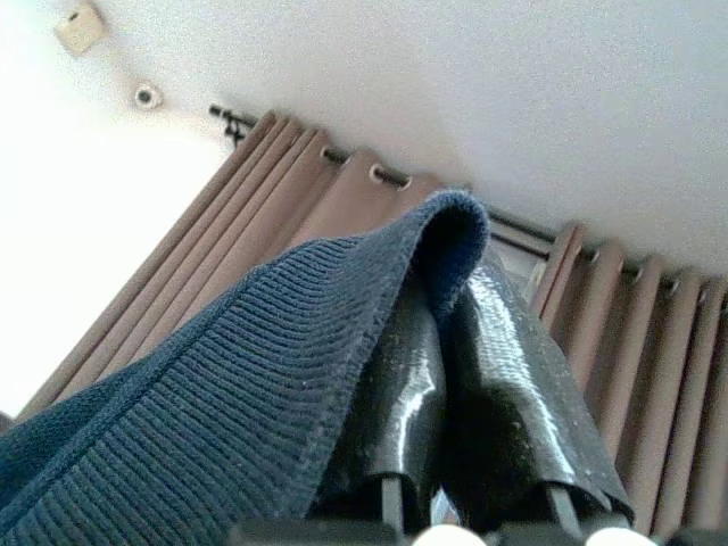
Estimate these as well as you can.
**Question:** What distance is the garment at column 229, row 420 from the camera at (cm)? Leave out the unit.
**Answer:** 7.3

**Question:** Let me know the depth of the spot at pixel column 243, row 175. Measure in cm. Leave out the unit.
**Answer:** 130.2

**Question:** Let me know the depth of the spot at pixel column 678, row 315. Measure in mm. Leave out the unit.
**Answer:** 1023

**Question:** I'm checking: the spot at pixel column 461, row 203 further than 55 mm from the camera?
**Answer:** yes

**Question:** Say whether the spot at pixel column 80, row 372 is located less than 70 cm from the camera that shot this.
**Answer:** no

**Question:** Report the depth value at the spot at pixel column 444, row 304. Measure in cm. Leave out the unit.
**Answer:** 6.9

